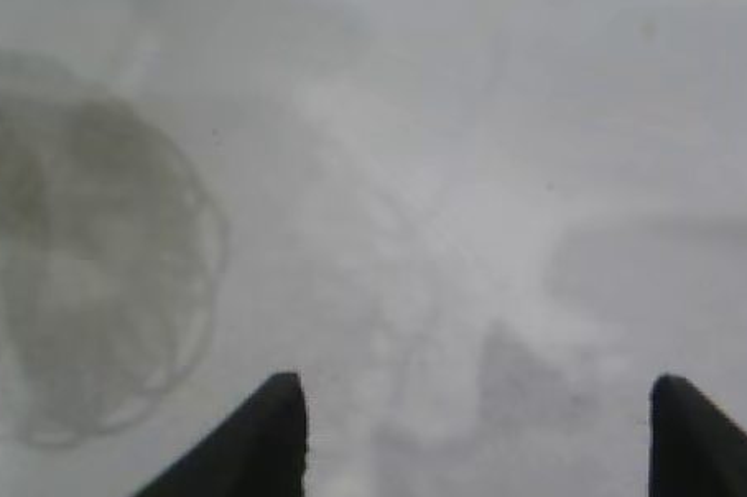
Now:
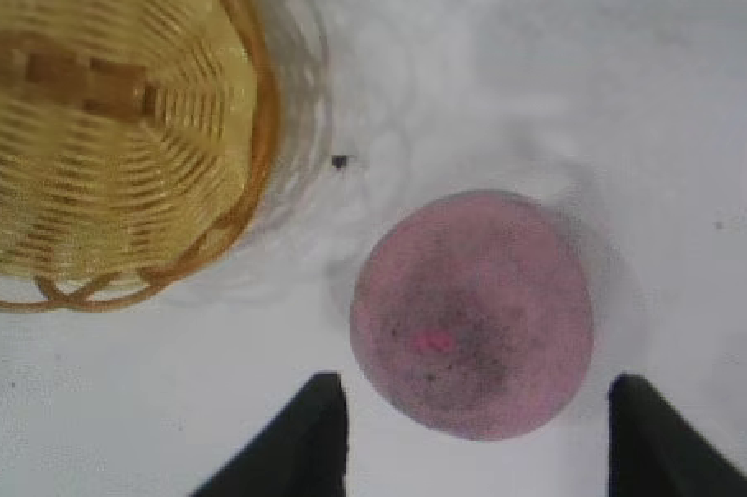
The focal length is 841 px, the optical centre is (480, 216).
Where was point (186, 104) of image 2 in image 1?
out of view
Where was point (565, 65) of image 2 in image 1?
[545, 454]
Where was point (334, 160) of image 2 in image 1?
out of view
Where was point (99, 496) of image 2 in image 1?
out of view
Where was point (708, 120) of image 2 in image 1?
hidden
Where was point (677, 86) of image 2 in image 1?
hidden
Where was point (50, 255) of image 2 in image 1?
out of view
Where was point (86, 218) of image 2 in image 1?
out of view
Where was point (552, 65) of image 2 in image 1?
[532, 455]
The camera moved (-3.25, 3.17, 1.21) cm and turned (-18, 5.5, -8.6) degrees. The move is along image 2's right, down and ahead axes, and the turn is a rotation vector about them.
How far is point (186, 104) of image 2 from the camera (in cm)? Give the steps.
In image 1: out of view, so can't triangulate
Depth by eye ~ 23.1 cm
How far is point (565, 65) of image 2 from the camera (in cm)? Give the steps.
In image 1: (545, 454)
Lens distortion: small
Corrected for the turn = (545, 454) rotated by (18, -5.5, 8.6) degrees = (447, 185)
Shift in y = 185 - 65 = 120 px
Pixels from centre = 185 - 216 = -31 px
Depth = (focal length * move down - pixels from centre * move ahead) / shift = (841 * 3.17 - (-31) * 1.21) / 120 = (2665.97 - (-37.51)) / 120 = 2703.48 / 120 = 22.5 cm
